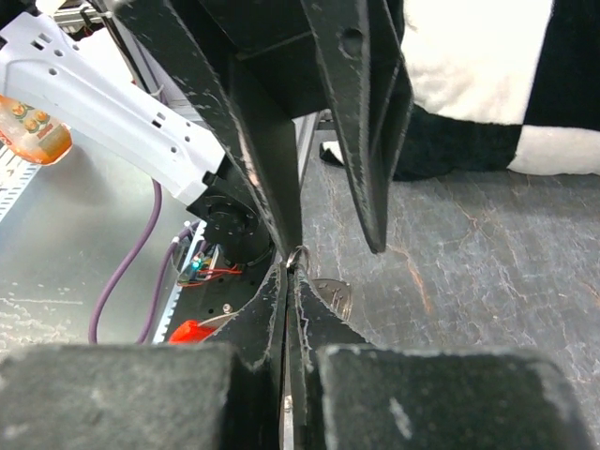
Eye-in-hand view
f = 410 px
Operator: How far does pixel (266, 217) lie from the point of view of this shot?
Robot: 0.170 m
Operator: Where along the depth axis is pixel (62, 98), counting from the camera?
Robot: 0.321 m
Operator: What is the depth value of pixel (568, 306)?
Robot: 0.402 m
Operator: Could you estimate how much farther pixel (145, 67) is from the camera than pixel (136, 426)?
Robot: 0.636 m
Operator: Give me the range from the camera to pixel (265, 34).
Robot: 0.159 m
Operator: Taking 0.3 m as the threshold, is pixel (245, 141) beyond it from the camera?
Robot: nope
